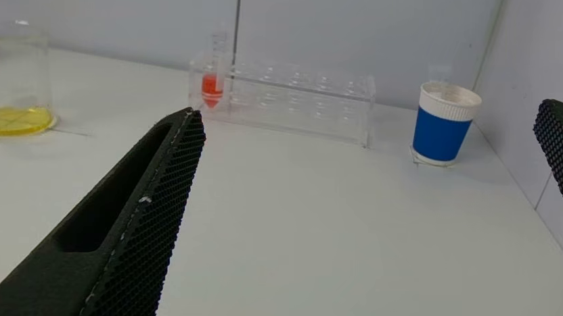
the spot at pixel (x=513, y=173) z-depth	0.546 meters
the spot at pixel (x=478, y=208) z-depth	0.470 meters
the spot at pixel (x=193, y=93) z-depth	0.574 meters
